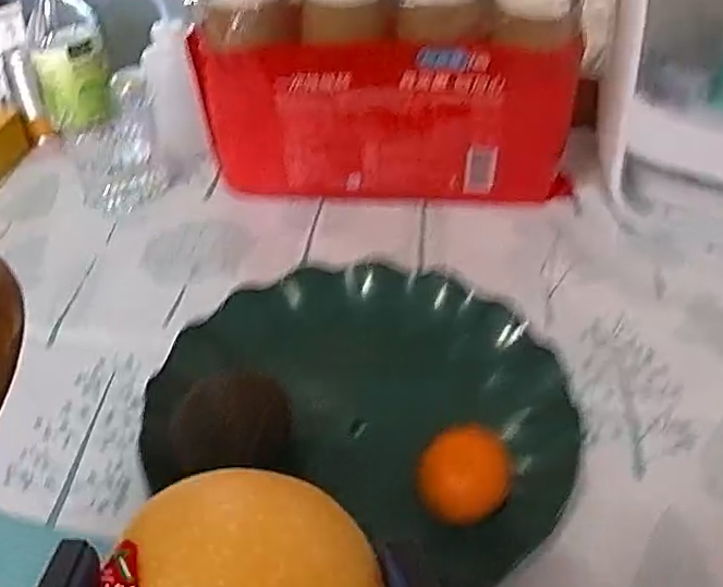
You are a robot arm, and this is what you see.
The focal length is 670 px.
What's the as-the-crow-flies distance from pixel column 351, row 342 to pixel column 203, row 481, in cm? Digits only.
30.3
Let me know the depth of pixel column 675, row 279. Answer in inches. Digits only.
18.7
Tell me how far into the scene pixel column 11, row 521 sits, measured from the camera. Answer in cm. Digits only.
32.0
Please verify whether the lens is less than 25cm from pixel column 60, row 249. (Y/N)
N.
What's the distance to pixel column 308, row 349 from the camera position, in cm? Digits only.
40.7
